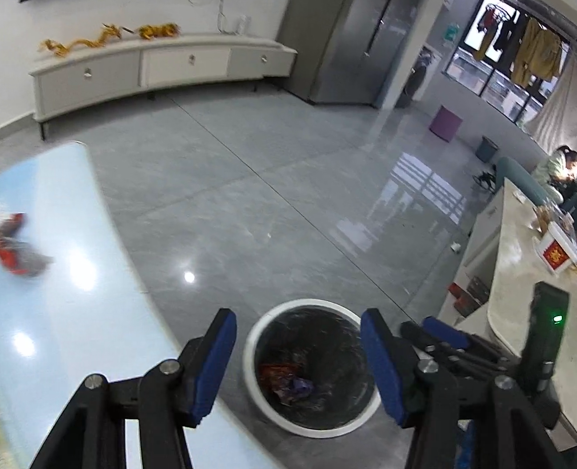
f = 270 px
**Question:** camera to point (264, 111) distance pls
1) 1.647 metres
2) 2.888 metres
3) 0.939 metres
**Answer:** 1) 1.647 metres

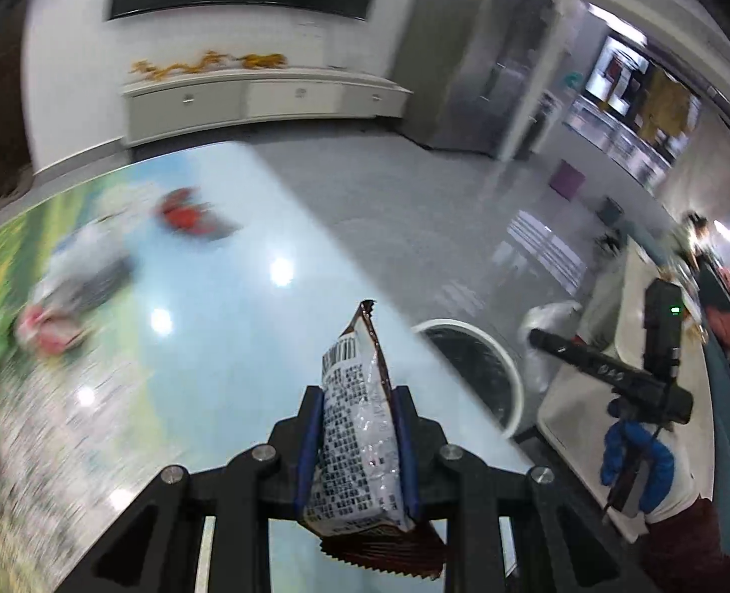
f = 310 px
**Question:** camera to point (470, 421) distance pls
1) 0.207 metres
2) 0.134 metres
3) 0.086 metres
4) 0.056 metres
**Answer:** 1) 0.207 metres

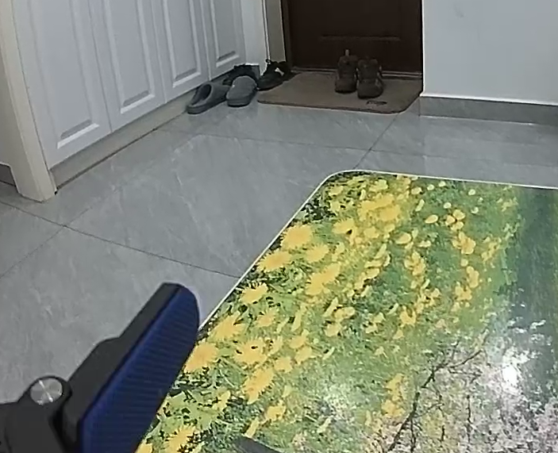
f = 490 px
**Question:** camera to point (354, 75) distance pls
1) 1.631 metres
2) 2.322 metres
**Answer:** 2) 2.322 metres

